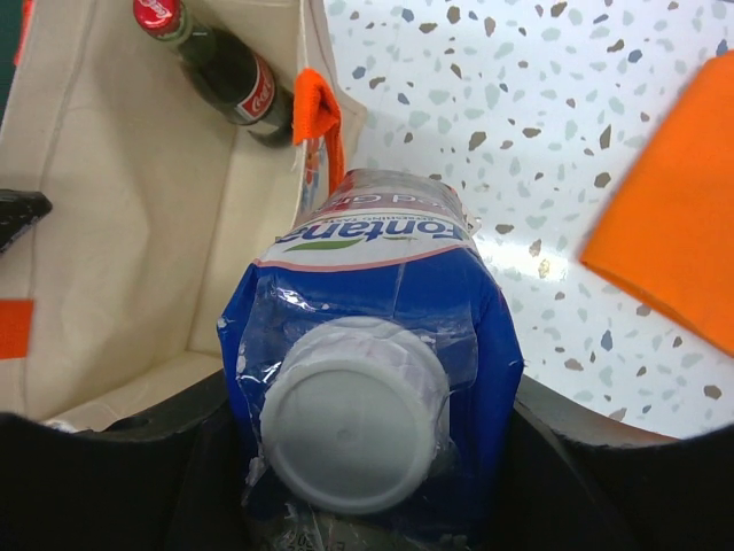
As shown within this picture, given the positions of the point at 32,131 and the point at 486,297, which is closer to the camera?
the point at 486,297

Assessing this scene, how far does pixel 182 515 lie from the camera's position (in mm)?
64

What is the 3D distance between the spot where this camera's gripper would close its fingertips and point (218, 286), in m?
0.392

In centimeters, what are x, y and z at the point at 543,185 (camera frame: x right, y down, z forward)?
(18.0, -10.5, 48.6)

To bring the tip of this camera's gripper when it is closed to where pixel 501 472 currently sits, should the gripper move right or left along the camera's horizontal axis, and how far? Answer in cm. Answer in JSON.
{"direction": "right", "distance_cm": 2.6}

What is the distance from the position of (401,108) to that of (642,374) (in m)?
0.390

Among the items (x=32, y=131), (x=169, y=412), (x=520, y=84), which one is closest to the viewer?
(x=169, y=412)

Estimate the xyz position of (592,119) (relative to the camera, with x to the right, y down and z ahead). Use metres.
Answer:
(0.232, -0.175, 0.481)

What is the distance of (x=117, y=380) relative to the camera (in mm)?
373

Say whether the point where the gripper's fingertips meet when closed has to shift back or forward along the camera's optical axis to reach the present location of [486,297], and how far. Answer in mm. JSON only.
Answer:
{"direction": "back", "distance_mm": 61}

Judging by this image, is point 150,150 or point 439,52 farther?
point 439,52

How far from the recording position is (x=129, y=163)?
337 millimetres

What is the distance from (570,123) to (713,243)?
189 millimetres

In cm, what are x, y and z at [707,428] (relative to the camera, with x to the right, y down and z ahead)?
(35.7, 15.7, 48.0)

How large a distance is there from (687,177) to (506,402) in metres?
0.486

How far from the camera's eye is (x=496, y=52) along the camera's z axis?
0.486 m

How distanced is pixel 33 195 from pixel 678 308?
54.7 centimetres

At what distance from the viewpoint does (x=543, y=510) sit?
0.067 m

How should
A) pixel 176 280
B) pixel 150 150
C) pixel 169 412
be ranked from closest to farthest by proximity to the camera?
pixel 169 412 → pixel 150 150 → pixel 176 280

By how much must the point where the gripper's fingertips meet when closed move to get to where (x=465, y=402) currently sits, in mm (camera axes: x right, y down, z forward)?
(18, 4, -65)

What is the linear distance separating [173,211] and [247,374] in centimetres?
37.0

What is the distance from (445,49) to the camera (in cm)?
48.9

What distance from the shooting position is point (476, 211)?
0.491 m

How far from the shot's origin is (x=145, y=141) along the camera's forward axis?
0.349 m

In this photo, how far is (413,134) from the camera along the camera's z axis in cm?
49.4

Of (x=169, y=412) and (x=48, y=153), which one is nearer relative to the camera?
(x=169, y=412)

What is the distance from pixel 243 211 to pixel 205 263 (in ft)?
0.230
